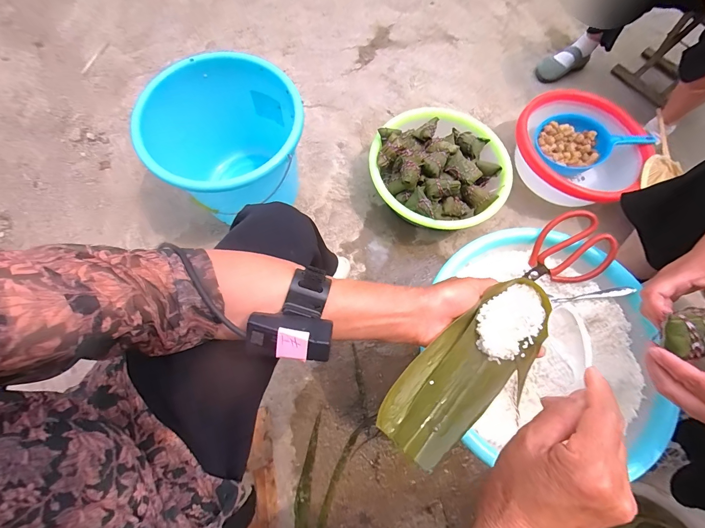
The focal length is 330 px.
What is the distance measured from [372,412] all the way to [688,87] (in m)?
1.166

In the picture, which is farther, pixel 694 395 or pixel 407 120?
pixel 407 120

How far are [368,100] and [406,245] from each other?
1.791ft

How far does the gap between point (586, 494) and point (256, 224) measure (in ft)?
1.139

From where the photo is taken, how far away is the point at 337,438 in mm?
740

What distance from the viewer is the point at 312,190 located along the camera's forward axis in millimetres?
950

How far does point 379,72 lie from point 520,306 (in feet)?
3.510

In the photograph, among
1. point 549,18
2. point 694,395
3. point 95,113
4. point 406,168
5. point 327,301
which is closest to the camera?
point 327,301

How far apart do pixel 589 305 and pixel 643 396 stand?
144mm

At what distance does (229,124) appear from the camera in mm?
928

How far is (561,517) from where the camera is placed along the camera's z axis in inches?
8.22

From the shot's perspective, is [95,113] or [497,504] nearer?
[497,504]

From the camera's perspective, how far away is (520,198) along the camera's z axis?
3.401 feet

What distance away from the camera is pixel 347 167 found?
1003mm

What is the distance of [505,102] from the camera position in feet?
3.591

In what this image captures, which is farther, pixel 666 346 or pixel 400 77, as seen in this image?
pixel 400 77

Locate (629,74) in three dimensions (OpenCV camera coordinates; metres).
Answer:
(0.981, -0.674, 1.170)

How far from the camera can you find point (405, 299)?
12.58 inches

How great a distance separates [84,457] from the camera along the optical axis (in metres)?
0.218

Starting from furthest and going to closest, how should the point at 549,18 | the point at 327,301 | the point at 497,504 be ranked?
1. the point at 549,18
2. the point at 327,301
3. the point at 497,504

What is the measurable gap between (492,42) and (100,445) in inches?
59.21

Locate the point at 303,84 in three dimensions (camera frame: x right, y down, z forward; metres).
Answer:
(-0.167, -0.612, 1.122)

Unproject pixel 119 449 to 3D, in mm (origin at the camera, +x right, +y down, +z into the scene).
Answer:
(-177, 140, 250)
